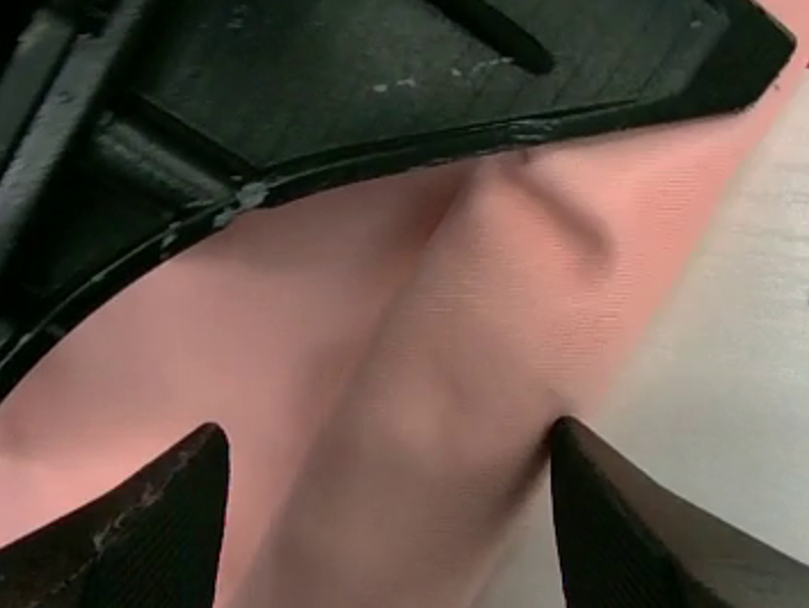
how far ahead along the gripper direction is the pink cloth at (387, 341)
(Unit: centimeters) 2.3 centimeters
